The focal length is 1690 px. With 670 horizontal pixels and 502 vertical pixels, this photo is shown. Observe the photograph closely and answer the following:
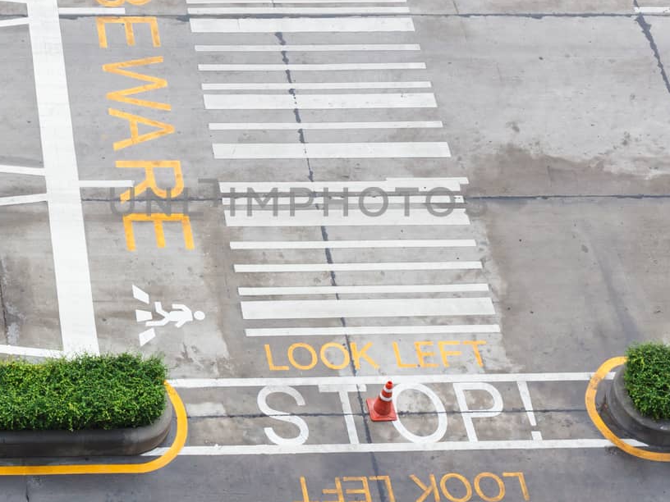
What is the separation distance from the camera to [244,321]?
1870 cm

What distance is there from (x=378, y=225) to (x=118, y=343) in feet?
11.6

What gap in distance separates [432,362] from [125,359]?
3489 mm

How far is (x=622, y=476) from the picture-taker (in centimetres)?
1786

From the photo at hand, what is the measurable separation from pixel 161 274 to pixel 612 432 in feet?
17.2

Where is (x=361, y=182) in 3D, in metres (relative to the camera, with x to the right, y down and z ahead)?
(0.32, -0.83, 20.33)

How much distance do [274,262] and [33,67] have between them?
4.26 m

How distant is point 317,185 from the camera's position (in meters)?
20.2

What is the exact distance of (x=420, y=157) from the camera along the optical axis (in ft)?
67.9

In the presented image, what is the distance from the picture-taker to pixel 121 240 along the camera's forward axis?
19.3m

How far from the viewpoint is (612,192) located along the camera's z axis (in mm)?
20698

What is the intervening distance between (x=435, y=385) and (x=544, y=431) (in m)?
1.27

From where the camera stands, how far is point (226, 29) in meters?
21.8

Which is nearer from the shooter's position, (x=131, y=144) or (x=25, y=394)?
(x=25, y=394)

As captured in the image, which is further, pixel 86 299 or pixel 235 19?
pixel 235 19

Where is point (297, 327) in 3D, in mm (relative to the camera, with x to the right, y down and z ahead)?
(-415, 852, 18766)

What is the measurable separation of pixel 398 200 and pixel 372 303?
1634 mm

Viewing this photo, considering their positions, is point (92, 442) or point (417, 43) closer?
point (92, 442)

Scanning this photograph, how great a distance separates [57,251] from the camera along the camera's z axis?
19051 mm

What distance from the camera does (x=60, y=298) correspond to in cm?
1863

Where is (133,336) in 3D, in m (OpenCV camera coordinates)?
(-2.19, 0.93, 18.37)
